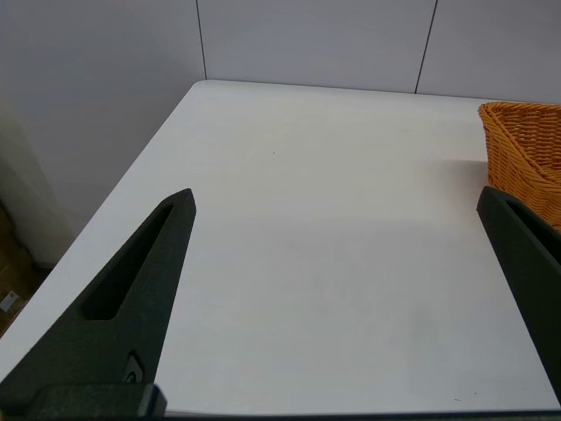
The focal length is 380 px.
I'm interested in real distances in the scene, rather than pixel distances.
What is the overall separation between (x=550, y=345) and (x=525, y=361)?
27.4 cm

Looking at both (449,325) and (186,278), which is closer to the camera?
(449,325)

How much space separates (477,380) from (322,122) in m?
0.446

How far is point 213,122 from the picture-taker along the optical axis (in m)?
0.601

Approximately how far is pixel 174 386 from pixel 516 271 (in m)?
0.257

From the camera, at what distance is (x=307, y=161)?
522 mm

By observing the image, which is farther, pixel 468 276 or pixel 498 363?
pixel 468 276

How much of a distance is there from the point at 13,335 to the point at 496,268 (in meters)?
0.436

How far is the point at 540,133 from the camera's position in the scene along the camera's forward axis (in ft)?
1.581

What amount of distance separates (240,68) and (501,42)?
48.4 cm

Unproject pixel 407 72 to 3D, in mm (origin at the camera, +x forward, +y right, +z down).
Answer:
(705, 244, -265)

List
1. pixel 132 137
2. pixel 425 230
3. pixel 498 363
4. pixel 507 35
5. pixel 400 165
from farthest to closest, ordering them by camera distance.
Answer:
pixel 132 137 → pixel 507 35 → pixel 400 165 → pixel 425 230 → pixel 498 363

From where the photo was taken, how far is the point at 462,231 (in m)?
0.419

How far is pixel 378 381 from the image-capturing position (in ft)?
0.924

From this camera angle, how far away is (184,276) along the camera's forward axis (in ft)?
1.180

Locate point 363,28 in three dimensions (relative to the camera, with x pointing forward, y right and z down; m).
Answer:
(0.661, 0.148, -0.324)

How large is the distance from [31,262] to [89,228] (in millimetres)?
988

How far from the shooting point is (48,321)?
1.026 ft

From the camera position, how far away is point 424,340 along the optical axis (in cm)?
30.9

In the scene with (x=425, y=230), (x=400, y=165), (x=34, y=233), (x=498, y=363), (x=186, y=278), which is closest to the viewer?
(x=498, y=363)

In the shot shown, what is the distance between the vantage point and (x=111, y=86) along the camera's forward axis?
76.9 cm

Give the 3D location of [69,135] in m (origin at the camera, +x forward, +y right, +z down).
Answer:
(0.854, -0.453, -0.160)
